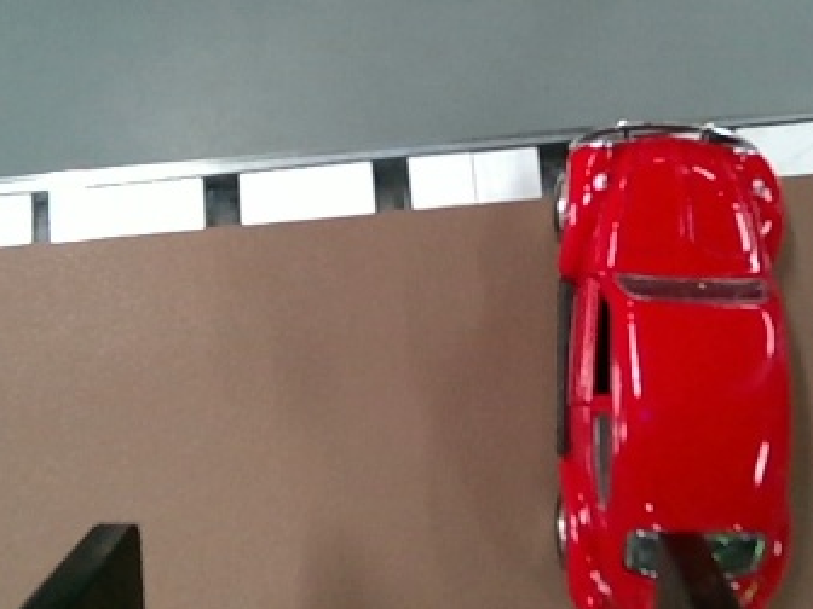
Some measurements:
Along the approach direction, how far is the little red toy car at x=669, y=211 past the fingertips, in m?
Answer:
0.035 metres.
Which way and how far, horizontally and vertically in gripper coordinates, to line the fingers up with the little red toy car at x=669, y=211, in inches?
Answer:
2.1 inches right, 2.3 inches up.
